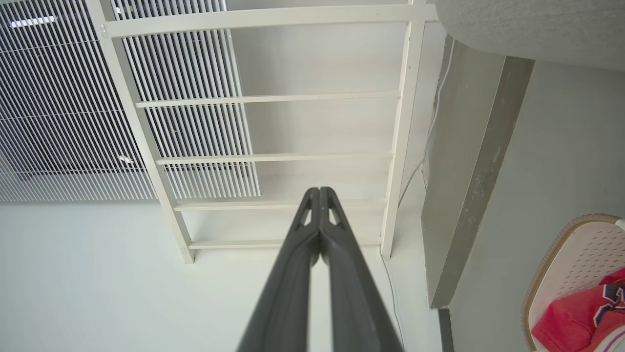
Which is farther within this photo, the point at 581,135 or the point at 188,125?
the point at 188,125

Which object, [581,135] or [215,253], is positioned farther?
[215,253]

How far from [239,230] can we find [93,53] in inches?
31.96

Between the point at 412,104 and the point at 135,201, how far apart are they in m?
1.219

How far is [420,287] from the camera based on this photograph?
93.7 cm

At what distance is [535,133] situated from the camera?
1.690 ft

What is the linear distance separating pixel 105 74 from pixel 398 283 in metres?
1.333

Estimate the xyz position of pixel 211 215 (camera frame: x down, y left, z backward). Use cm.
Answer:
(18.0, 44.3, -102.4)

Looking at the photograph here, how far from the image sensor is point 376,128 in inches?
38.49

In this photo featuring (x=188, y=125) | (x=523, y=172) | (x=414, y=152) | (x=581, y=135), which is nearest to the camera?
(x=581, y=135)

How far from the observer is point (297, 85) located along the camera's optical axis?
913 millimetres

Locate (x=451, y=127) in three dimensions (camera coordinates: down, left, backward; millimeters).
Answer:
(-146, -432, -743)

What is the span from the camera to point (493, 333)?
0.662m

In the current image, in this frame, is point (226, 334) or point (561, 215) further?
point (226, 334)

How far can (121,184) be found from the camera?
41.60 inches

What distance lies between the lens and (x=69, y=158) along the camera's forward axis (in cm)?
99.1

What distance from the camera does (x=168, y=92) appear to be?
732 mm

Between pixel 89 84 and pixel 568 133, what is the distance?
54.25 inches

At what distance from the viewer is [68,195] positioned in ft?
3.578

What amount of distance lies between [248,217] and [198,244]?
0.219 meters

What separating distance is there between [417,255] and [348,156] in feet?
1.751

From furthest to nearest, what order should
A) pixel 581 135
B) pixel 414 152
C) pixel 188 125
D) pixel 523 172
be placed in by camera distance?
1. pixel 414 152
2. pixel 188 125
3. pixel 523 172
4. pixel 581 135

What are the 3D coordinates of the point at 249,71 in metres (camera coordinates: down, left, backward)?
(-0.386, 0.240, -0.891)
